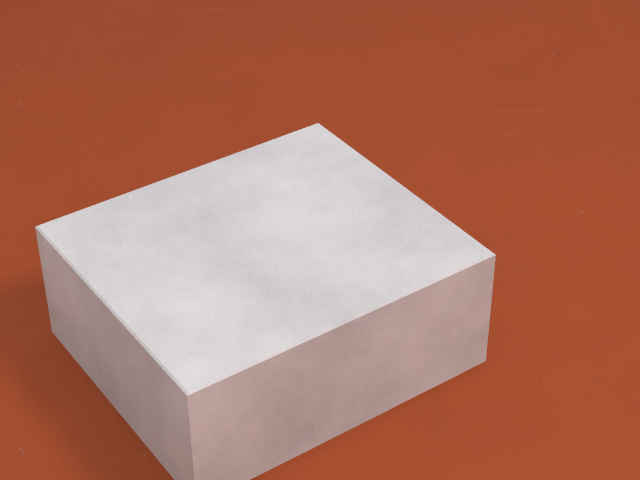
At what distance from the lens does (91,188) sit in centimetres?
62.8

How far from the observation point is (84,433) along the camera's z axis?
1.626 ft

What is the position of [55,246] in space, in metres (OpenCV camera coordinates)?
(-0.100, 0.002, 0.499)

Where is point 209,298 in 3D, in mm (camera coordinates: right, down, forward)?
(-40, 21, 473)

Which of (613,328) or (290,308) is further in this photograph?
(613,328)

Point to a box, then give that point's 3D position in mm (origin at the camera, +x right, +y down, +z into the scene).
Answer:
[264, 302], at (-20, 22, 471)

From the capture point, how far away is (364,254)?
1.621 feet

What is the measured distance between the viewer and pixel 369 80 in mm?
711

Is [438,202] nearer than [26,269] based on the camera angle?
No

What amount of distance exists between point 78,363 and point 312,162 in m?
0.125

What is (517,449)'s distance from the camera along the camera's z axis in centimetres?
48.8

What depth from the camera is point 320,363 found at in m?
0.466

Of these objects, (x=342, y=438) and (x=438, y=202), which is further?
(x=438, y=202)

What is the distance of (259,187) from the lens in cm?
53.0

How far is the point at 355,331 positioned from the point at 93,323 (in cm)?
10.0

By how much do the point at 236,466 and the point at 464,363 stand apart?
0.106m

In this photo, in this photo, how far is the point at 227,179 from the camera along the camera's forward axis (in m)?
0.535

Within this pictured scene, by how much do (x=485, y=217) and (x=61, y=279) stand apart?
0.205 metres
